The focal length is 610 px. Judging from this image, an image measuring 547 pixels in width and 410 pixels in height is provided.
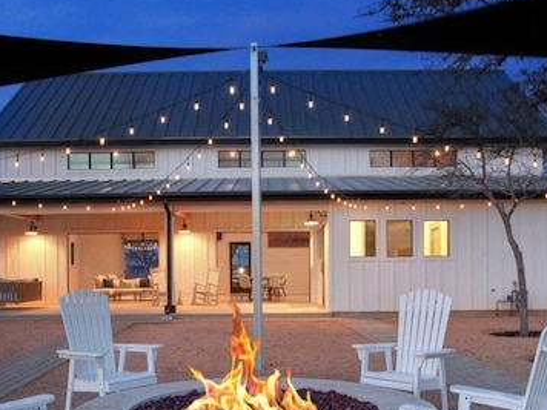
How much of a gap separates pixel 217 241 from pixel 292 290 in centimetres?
292

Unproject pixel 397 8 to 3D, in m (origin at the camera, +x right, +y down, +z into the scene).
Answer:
(1.50, -2.38, 7.72)

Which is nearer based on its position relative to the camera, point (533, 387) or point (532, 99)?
point (533, 387)

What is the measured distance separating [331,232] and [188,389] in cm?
954

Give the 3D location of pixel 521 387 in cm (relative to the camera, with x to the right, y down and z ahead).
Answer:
(251, 186, 620)

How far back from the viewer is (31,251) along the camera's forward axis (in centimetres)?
1677

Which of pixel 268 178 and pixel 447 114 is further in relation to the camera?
pixel 268 178

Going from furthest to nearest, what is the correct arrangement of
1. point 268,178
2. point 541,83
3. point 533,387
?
point 268,178 → point 541,83 → point 533,387

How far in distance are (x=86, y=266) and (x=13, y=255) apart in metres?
2.04

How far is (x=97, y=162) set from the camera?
56.2ft

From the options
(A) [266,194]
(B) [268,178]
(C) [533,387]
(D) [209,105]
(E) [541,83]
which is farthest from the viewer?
(D) [209,105]

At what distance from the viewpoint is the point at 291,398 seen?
145 inches

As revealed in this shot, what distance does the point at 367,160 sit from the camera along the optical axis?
683 inches

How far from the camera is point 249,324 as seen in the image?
1132 centimetres

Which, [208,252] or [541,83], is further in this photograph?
[208,252]

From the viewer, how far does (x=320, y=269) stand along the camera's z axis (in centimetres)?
1559

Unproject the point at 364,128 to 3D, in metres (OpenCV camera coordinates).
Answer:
(2.58, -2.16, 17.70)

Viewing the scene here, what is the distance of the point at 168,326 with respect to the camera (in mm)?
11896

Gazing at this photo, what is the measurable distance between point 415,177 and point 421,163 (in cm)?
144

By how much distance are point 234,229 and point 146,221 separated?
2.49m

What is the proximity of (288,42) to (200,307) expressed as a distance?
11196 mm

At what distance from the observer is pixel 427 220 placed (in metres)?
14.0

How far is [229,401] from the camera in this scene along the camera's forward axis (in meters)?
3.59
